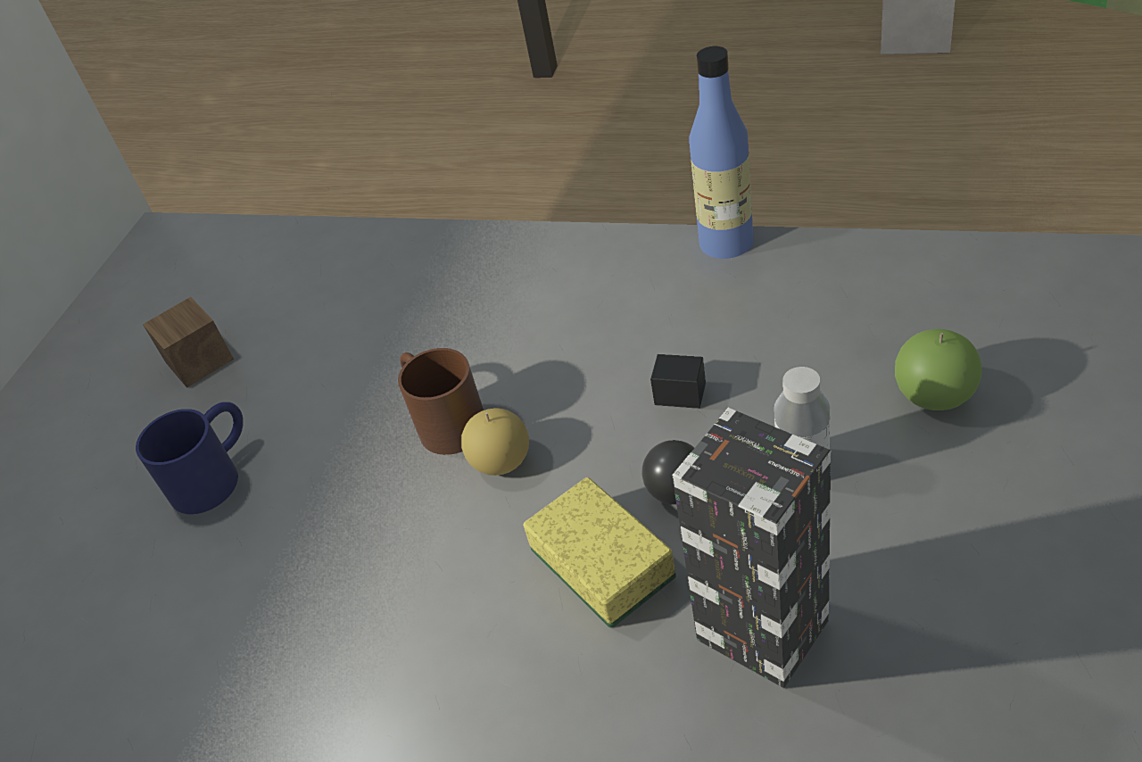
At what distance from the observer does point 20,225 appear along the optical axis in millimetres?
1245

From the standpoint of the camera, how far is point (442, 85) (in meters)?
3.351

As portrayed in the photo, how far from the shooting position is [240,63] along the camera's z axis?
12.062 ft

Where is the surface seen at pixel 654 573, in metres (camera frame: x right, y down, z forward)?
(0.068, 0.157, 0.885)

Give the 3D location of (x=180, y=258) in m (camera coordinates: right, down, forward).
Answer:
(-0.490, -0.154, 1.360)

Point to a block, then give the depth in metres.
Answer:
(678, 381), 1.020 metres

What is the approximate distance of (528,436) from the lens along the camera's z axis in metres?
1.015

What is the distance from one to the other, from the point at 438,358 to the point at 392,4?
10.123 ft

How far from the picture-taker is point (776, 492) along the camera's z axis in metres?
0.697

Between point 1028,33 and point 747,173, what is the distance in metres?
2.313

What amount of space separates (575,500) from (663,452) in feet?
0.282

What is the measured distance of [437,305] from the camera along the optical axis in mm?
1214

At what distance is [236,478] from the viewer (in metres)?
1.073

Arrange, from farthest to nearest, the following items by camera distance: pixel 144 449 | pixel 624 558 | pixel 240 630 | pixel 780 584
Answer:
pixel 144 449 → pixel 240 630 → pixel 624 558 → pixel 780 584

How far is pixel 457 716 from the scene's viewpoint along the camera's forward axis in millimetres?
855

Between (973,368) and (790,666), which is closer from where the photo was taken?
(790,666)

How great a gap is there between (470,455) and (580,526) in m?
0.138

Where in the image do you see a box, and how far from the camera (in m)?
(757, 542), 0.710 m
